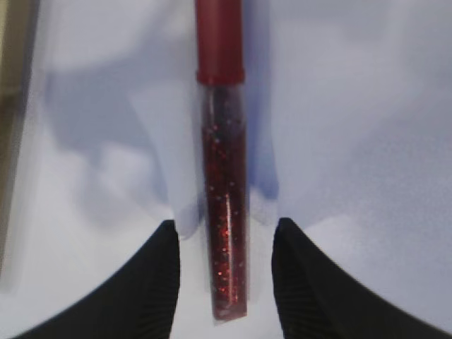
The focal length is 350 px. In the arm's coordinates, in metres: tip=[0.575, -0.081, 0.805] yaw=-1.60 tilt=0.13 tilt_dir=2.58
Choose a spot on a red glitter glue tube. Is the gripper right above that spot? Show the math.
Red glitter glue tube: at (224, 177)
Going straight down, the gripper lands at: (224, 229)
Error right in the image ≈ 0.000 m
Error up in the image ≈ 0.023 m
Image right, in the arm's axes = (cos(yaw), sin(yaw)) = (cos(-1.60), sin(-1.60)) = (-0.029, -1.000)
Image up, in the arm's axes = (-sin(yaw), cos(yaw)) = (1.000, -0.029)
Move = error right × image right + error up × image up = 0.000 × (-0.029, -1.000) + 0.023 × (1.000, -0.029) = (0.023, -0.001) m
Target = tip + move = (0.575, -0.081) + (0.023, -0.001) = (0.598, -0.082) m
Length of the move = √(0.023² + (-0.001)²) = 0.023 m
Lined up (within 0.02 m)? 0.023 ≥ 0.02, so no
